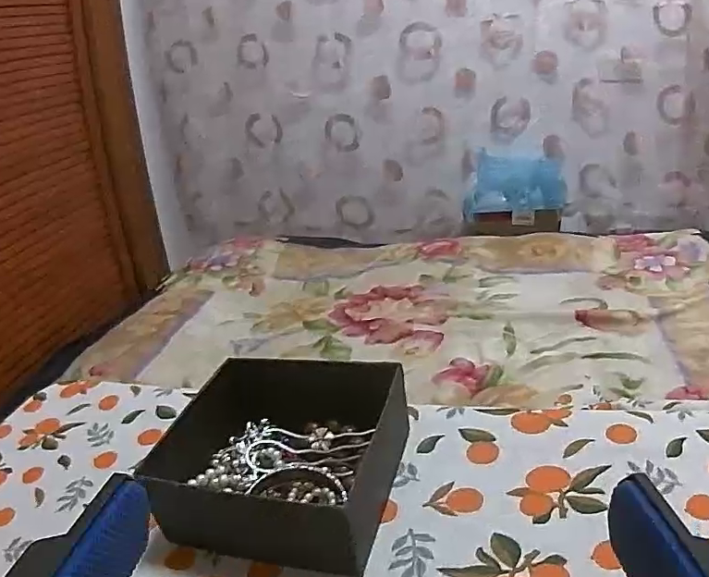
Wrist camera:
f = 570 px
Q1. Need the farther of the point at (310,195) and the point at (618,72) from the camera. Return JSON.
A1. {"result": "point at (310,195)"}

Q2. Need the farther of the point at (32,284) and the point at (370,275) from the camera. Return JSON.
A2. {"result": "point at (370,275)"}

Q3. Need the farther of the point at (123,449) and the point at (107,268) from the camera. Return JSON.
A3. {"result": "point at (107,268)"}

